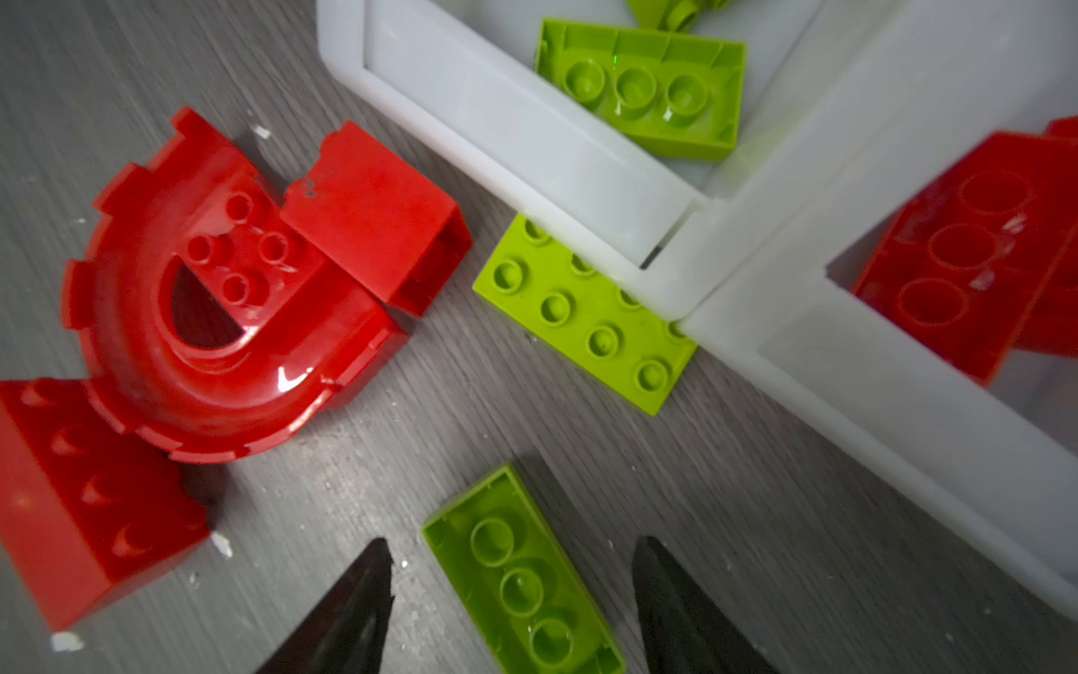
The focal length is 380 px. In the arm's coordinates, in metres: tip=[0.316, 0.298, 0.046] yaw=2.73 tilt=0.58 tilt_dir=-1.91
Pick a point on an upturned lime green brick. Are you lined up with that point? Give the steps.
Upturned lime green brick: pixel (520, 577)
Going straight down, the gripper lands at: (515, 524)
Error right in the picture ≈ 0.001 m
Error up in the picture ≈ -0.015 m
Picture right, in the arm's axes = (cos(yaw), sin(yaw)) = (cos(2.73), sin(2.73)) = (-0.916, 0.400)
Picture up, in the arm's axes = (-sin(yaw), cos(yaw)) = (-0.400, -0.916)
Move = error right × picture right + error up × picture up = 0.001 × (-0.916, 0.400) + (-0.015) × (-0.400, -0.916) = (0.005, 0.014) m
New position = tip + move = (0.316, 0.298) + (0.005, 0.014) = (0.321, 0.312) m
Distance to move = √(0.005² + 0.014²) = 0.015 m
Lined up (within 0.02 m)? 0.015 < 0.02, so yes
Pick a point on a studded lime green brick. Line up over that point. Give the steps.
Studded lime green brick: pixel (583, 315)
Going straight down, the gripper lands at: (515, 524)
Error right in the picture ≈ 0.020 m
Error up in the picture ≈ 0.058 m
Picture right, in the arm's axes = (cos(yaw), sin(yaw)) = (cos(2.73), sin(2.73)) = (-0.916, 0.400)
Picture up, in the arm's axes = (-sin(yaw), cos(yaw)) = (-0.400, -0.916)
Move = error right × picture right + error up × picture up = 0.020 × (-0.916, 0.400) + 0.058 × (-0.400, -0.916) = (-0.042, -0.045) m
New position = tip + move = (0.316, 0.298) + (-0.042, -0.045) = (0.274, 0.253) m
Distance to move = √((-0.042)² + (-0.045)²) = 0.062 m
Already lined up (within 0.02 m)? 0.062 ≥ 0.02, so no
